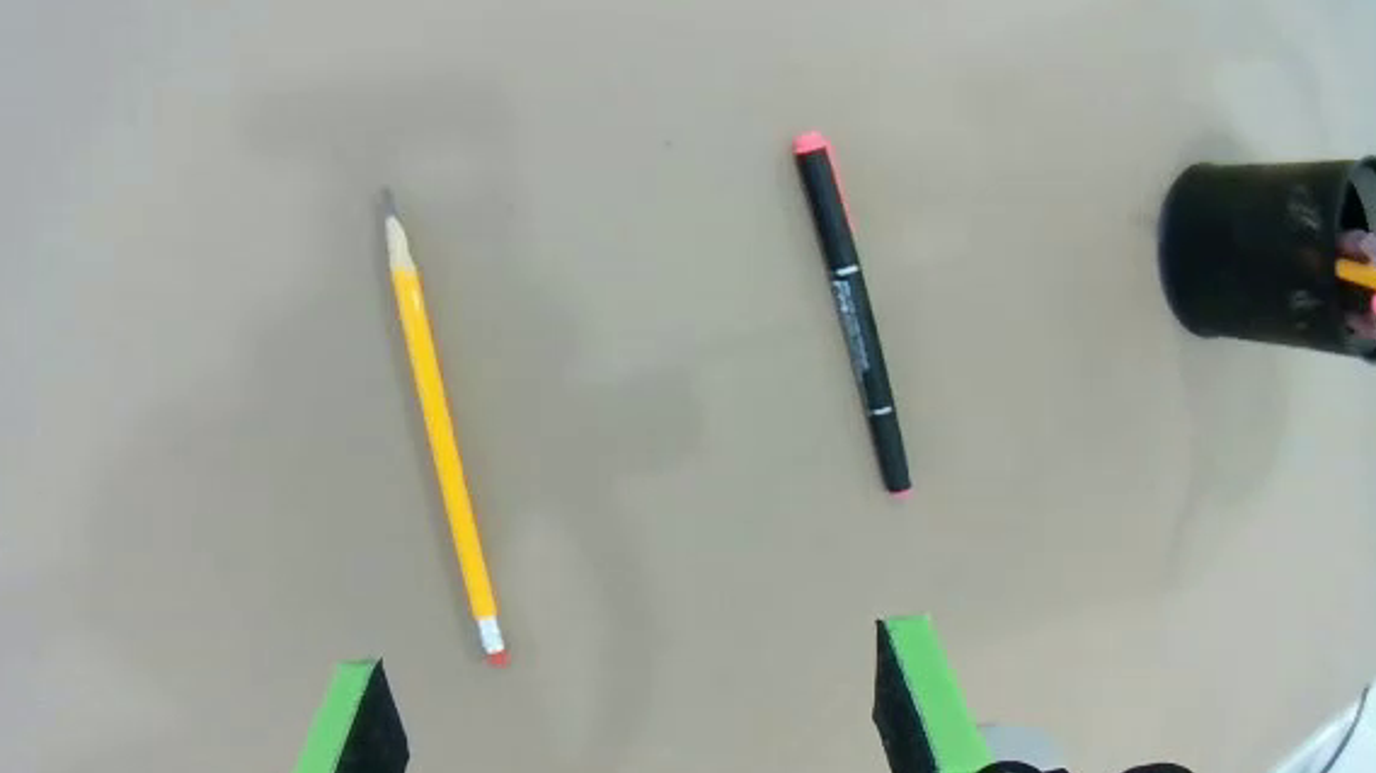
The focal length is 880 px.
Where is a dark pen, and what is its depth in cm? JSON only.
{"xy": [815, 156], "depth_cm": 28.7}
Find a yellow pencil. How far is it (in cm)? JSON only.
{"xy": [405, 275], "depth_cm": 26.6}
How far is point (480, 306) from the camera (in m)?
0.279
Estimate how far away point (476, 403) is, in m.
0.283
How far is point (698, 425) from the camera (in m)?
0.301
